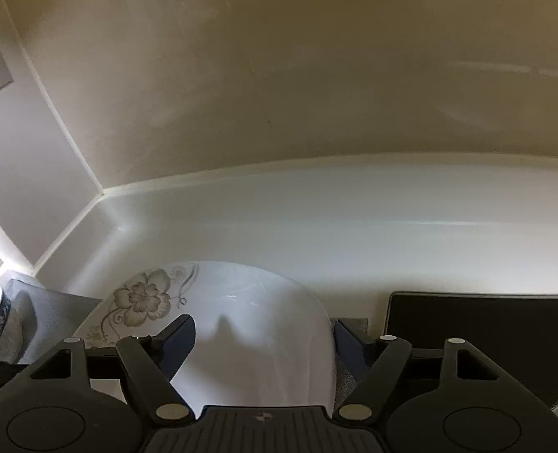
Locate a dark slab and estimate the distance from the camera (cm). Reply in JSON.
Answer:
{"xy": [496, 336], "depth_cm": 15.1}

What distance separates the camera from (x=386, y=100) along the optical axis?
0.762 feet

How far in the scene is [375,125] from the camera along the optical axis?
250 millimetres

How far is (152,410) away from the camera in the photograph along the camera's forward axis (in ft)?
0.171

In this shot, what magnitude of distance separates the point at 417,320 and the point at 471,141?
166mm

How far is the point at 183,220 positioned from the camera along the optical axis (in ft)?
1.129

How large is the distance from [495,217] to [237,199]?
24.6cm

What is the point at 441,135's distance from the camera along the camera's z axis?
23.6 cm

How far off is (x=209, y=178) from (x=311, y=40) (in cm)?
17.2

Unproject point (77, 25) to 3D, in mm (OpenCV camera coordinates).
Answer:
(-206, -219, 223)

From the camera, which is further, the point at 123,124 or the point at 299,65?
the point at 123,124

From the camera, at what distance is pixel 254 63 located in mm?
237

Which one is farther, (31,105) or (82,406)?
(31,105)

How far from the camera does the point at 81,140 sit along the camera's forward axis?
0.331 m

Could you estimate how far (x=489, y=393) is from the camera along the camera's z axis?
0.174 feet

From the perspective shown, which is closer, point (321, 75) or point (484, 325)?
point (484, 325)

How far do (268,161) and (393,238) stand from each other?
138 mm

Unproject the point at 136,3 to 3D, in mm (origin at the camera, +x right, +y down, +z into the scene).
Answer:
(-125, -209, 207)
